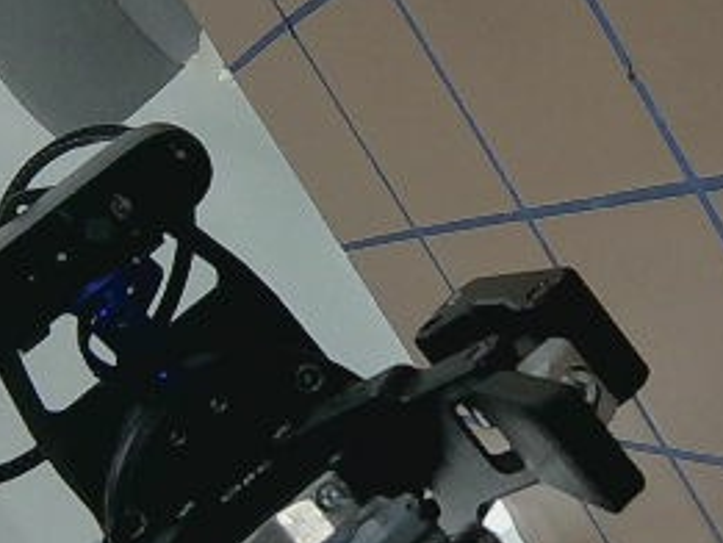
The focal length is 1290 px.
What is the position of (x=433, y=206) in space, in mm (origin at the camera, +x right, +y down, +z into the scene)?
(67, -61, 1200)

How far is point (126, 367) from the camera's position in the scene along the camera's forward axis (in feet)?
1.036

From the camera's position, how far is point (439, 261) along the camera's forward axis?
1.263 meters

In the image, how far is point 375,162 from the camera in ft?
4.121

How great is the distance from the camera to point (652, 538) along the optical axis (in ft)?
4.047

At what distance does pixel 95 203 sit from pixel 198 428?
6.1 centimetres

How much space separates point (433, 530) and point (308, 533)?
25 mm

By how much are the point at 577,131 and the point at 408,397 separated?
670mm

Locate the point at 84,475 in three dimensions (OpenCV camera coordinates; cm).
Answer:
(-6.7, 5.0, 31.6)

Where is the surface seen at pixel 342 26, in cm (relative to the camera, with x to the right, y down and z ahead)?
(-1.7, -21.6, 113.4)

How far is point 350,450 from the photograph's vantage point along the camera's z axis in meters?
0.266

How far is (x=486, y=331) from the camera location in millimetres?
279

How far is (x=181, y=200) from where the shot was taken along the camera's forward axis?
0.321 m

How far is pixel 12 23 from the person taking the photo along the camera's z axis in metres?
2.178

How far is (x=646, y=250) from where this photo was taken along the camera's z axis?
0.920 meters
